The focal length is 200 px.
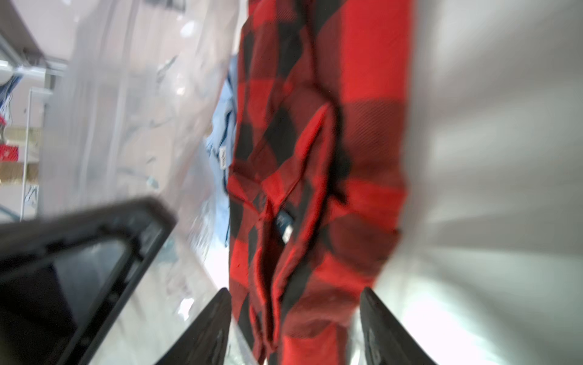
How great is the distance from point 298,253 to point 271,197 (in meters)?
0.05

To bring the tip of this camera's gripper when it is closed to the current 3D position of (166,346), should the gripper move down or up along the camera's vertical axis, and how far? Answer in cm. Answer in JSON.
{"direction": "down", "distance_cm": 12.2}

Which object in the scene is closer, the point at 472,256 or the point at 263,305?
the point at 472,256

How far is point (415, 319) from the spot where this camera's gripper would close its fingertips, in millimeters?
66

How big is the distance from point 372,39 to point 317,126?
0.146ft

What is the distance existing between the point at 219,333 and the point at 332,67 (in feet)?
0.42

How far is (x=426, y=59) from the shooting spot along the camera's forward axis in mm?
100

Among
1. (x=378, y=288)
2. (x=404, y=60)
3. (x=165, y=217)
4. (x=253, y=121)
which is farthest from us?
(x=253, y=121)

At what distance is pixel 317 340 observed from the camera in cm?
12.9

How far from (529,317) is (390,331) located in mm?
53

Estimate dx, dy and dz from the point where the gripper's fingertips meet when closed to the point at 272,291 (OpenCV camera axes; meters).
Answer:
(-0.013, 0.021, 0.048)

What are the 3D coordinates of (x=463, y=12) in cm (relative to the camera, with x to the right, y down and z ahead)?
(7.4, -6.7, 8.8)

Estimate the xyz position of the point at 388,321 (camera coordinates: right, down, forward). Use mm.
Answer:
(34, 46, 72)

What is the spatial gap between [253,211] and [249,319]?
95 mm

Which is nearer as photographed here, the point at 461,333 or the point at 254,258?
the point at 461,333

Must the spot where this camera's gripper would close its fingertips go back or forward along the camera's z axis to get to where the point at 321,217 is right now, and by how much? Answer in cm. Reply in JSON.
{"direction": "forward", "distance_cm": 2.6}

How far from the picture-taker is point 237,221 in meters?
0.21

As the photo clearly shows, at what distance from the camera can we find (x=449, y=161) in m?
0.09

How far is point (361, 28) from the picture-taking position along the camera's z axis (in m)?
0.10

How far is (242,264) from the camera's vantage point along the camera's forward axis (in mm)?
208

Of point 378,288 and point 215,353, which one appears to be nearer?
point 215,353

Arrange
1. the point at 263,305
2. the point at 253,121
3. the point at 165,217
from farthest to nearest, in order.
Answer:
the point at 253,121, the point at 263,305, the point at 165,217

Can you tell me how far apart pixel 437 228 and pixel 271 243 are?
114mm

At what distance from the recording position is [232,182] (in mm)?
217

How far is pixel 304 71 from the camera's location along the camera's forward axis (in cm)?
13.2

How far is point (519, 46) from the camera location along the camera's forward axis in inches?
2.95

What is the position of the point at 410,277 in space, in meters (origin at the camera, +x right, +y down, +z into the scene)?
(0.063, 0.047, 0.108)
